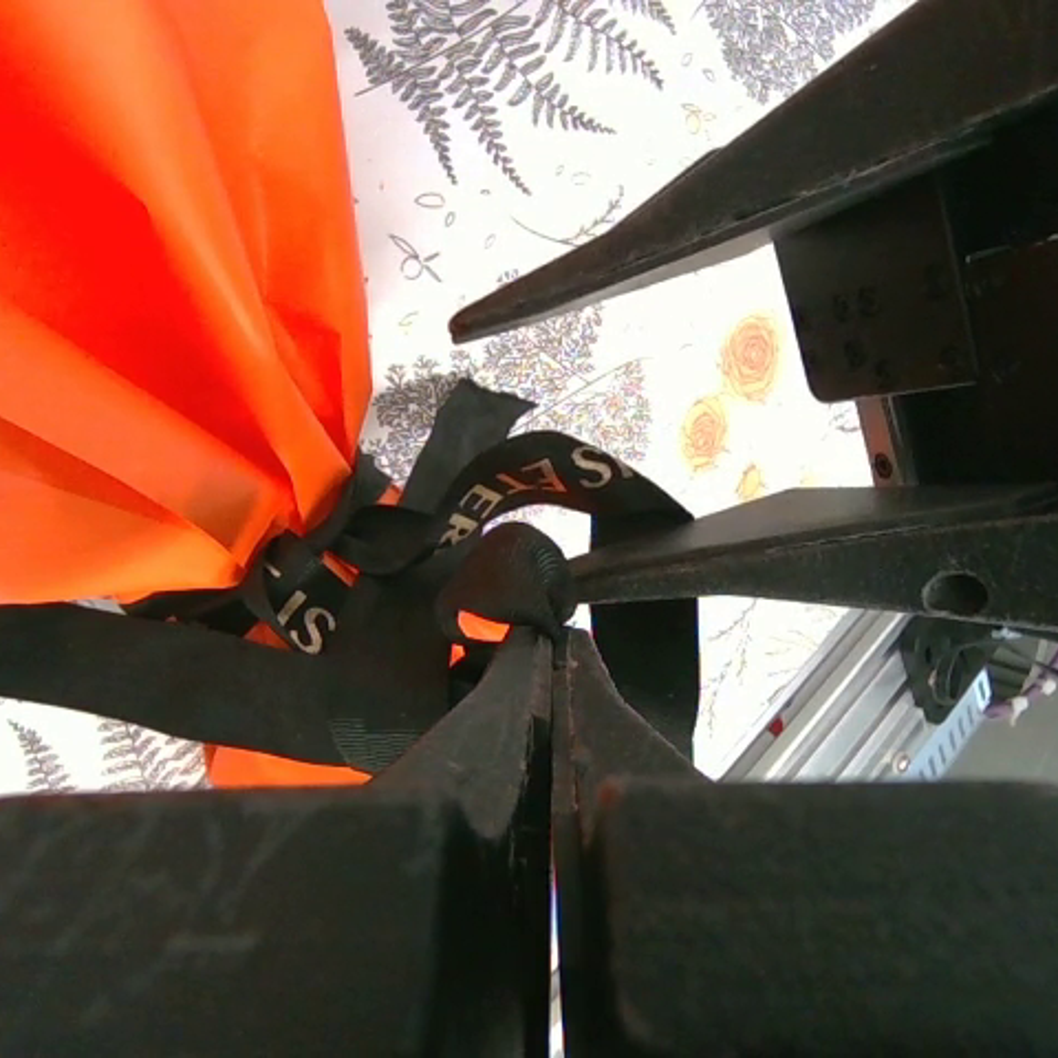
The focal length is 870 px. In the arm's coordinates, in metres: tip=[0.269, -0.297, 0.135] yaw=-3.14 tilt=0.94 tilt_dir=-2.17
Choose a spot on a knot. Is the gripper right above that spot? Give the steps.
Knot: at (512, 578)
Spot straight below the gripper: (421, 594)
Error right in the image ≈ -0.009 m, ignoring height (the point only appears right of the landing spot because of the viewpoint)
Error up in the image ≈ 0.012 m
Image right, in the arm's axes = (cos(yaw), sin(yaw)) = (cos(-3.14), sin(-3.14)) = (-1.000, -0.002)
Image up, in the arm's axes = (-sin(yaw), cos(yaw)) = (0.002, -1.000)
Move = error right * image right + error up * image up = -0.009 * (-1.000, -0.002) + 0.012 * (0.002, -1.000) = (0.009, -0.012) m
Target = tip + move = (0.269, -0.297) + (0.009, -0.012) = (0.278, -0.309) m
Distance to move = sqrt(0.009^2 + (-0.012)^2) = 0.015 m
Lined up (within 0.02 m)? 0.015 < 0.02, so yes
